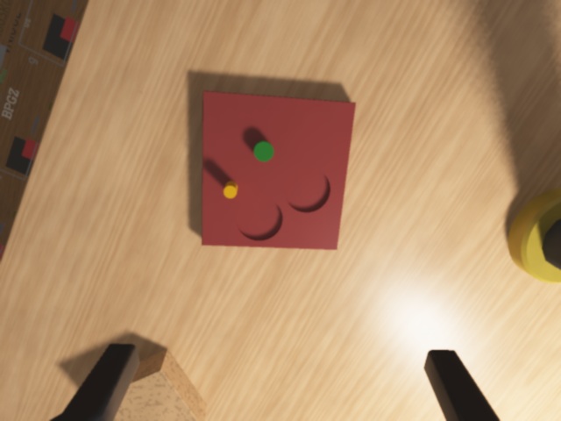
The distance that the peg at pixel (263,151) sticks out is 9 mm.
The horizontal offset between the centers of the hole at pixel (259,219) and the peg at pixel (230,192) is 36 mm.
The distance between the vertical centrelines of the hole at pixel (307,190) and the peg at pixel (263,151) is 49 mm.
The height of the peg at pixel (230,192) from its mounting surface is 16 mm.
